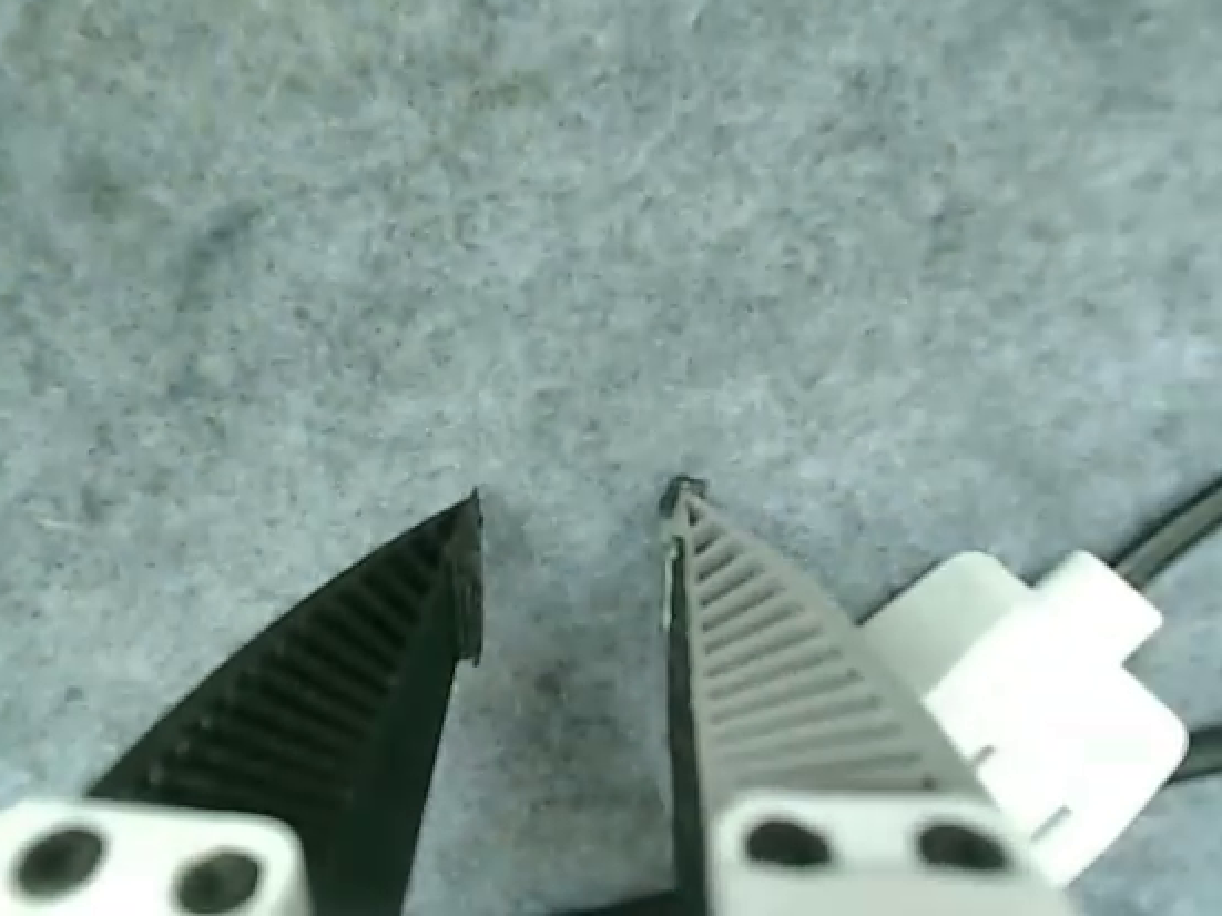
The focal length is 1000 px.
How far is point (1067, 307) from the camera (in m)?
0.11
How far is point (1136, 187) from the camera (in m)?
0.10
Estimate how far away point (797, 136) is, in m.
0.10
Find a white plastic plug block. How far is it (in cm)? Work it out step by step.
Pixel: (1034, 684)
Edge pixels: (958, 555), (1147, 801)
Size in pixels = sqrt((1147 - 958)^2 + (801 - 555)^2) = 310 px
Physical size: about 3.5 cm
Depth = focal length * physical size / size in pixels = 1000 * 3.5 / 310 = 11.3 cm
